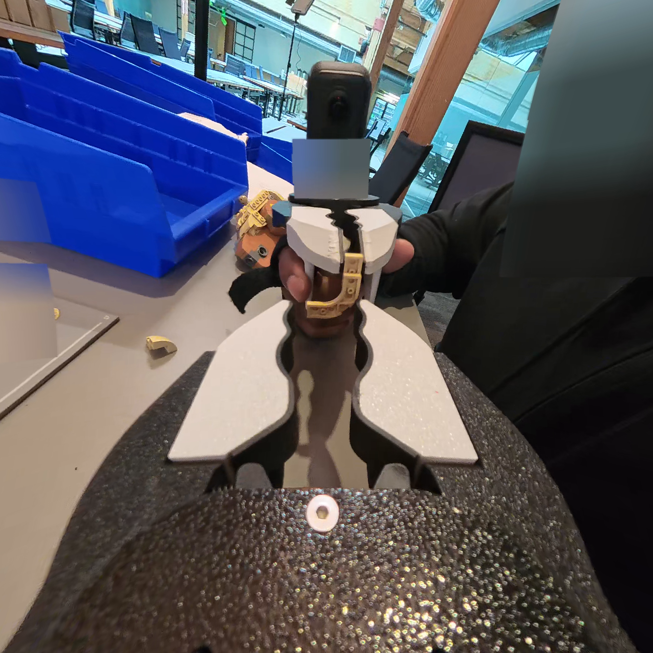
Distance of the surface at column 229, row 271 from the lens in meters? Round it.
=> roughly 0.31 metres
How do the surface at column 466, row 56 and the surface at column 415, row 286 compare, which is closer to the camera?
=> the surface at column 415, row 286
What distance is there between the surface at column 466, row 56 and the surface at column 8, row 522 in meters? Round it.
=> roughly 1.85 metres
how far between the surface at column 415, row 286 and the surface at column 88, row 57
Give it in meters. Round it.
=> roughly 0.67 metres
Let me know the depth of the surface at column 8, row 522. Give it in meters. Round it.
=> roughly 0.12 metres
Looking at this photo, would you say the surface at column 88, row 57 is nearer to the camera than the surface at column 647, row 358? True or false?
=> false
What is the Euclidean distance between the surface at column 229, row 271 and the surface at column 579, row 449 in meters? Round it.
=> roughly 0.33 metres
